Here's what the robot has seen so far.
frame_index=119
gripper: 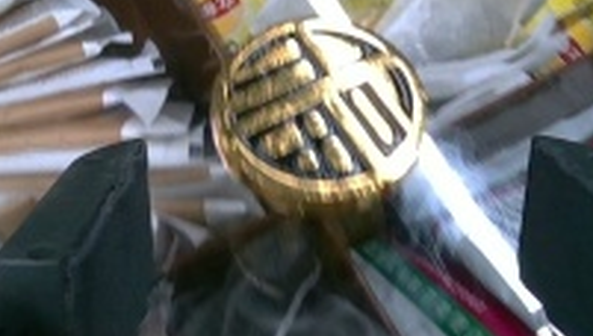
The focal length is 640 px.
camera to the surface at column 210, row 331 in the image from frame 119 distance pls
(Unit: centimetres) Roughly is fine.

~11 cm

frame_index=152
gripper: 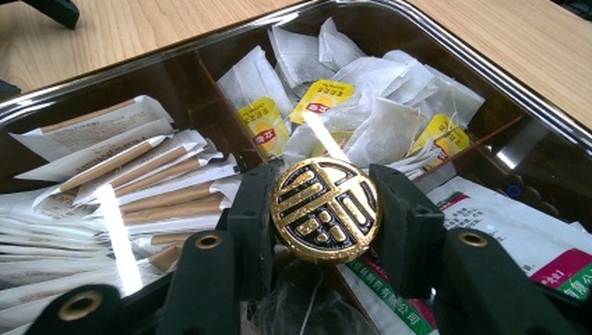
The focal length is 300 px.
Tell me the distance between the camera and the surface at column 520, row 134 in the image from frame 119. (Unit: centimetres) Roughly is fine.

~16 cm

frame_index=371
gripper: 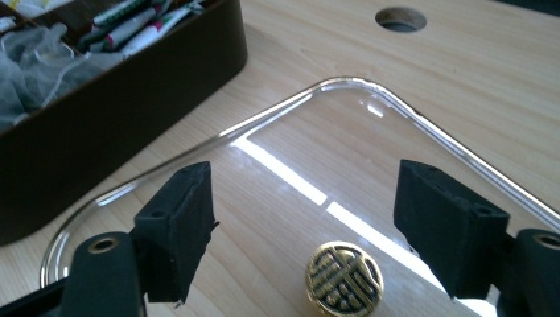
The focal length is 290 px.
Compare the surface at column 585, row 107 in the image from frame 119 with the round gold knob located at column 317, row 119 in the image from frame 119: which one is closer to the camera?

The round gold knob located at column 317, row 119 in the image from frame 119

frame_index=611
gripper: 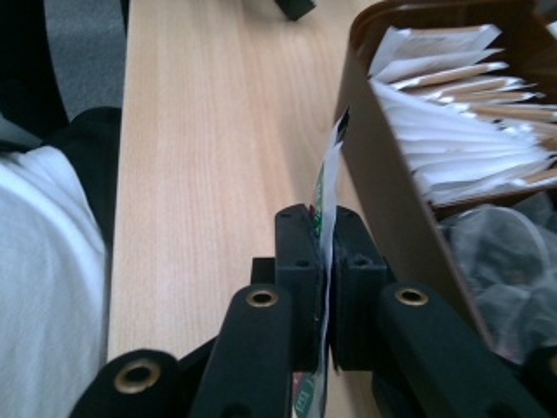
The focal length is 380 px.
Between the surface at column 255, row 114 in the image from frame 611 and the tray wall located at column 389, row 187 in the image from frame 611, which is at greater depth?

The surface at column 255, row 114 in the image from frame 611

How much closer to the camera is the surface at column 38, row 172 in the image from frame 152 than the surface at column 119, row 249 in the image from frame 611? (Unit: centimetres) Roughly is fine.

6 cm

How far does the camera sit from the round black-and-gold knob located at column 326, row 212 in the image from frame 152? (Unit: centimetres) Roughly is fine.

~9 cm

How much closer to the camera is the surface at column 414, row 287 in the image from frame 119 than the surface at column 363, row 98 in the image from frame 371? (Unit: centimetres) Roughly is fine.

9 cm

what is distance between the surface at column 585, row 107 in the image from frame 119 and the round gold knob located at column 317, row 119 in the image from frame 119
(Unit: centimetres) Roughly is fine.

~11 cm

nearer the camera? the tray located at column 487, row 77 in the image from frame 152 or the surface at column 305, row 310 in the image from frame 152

The surface at column 305, row 310 in the image from frame 152

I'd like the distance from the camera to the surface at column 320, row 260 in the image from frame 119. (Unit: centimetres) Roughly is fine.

~12 cm

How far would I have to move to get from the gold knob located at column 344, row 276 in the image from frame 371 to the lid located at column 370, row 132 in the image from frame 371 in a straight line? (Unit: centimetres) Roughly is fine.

~12 cm

